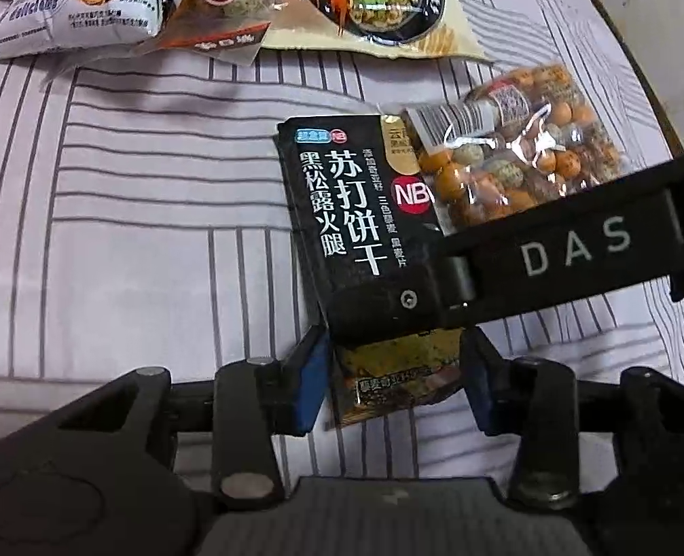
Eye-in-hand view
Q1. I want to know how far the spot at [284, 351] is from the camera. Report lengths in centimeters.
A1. I'd say 17.3 cm.

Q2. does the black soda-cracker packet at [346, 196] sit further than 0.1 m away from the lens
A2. yes

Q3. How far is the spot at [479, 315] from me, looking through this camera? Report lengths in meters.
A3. Approximately 0.093 m.

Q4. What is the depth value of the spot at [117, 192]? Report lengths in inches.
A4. 6.5 in, roughly.

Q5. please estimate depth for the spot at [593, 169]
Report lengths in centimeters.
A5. The spot at [593, 169] sits about 26.0 cm away.

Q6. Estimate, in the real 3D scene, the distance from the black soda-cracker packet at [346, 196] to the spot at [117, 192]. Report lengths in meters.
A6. Roughly 0.084 m in a straight line.

